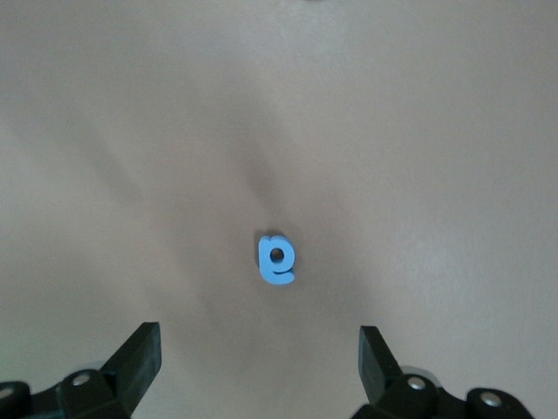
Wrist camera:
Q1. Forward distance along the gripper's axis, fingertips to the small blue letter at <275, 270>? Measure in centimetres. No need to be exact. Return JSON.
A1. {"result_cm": 6}

